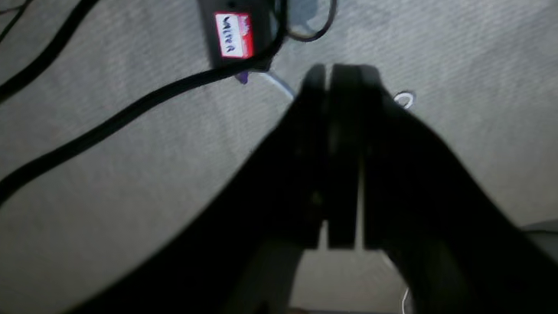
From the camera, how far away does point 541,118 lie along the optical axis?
534mm

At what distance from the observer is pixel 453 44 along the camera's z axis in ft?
1.557

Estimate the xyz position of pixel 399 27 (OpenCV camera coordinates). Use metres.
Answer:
(0.141, -0.152, 0.468)

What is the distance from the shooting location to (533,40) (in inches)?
18.00

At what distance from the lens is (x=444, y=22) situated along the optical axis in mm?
457

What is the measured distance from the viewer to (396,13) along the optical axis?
0.458 meters

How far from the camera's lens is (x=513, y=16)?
0.440 meters

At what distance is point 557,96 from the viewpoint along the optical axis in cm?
50.7

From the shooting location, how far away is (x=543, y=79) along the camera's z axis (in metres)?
0.492

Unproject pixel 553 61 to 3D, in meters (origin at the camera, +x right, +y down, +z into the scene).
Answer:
(0.344, -0.119, 0.473)

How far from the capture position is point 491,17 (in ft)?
1.459
